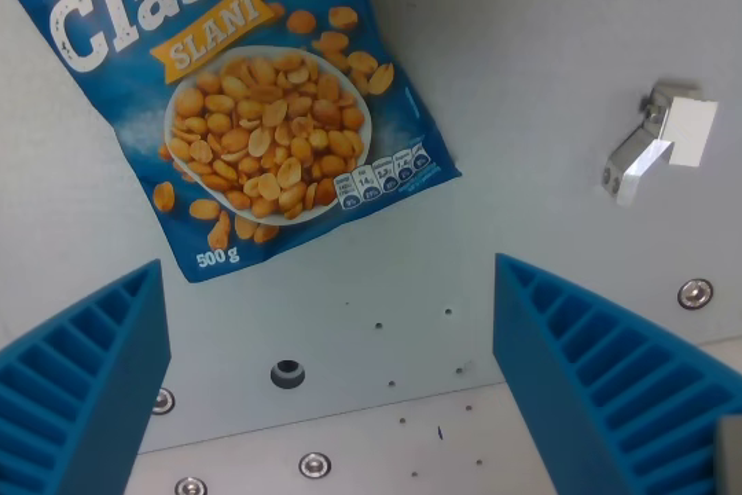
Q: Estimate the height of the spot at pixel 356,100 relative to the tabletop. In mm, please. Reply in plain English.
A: It's 32 mm up.
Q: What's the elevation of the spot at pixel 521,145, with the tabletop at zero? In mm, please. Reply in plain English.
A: It's 0 mm up.
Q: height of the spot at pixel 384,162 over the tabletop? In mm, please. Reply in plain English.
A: Its height is 26 mm.
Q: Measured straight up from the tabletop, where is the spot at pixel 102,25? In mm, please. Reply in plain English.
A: Its height is 32 mm.
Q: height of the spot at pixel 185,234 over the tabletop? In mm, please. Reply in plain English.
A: It's 18 mm up.
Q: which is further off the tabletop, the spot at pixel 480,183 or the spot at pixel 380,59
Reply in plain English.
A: It's the spot at pixel 380,59.
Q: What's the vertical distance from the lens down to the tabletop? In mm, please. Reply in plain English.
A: It's 372 mm up.
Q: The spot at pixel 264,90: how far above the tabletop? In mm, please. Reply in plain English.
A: Its height is 35 mm.
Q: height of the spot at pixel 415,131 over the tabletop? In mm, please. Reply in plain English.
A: Its height is 24 mm.
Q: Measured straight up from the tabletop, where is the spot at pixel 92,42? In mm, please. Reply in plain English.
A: It's 31 mm up.
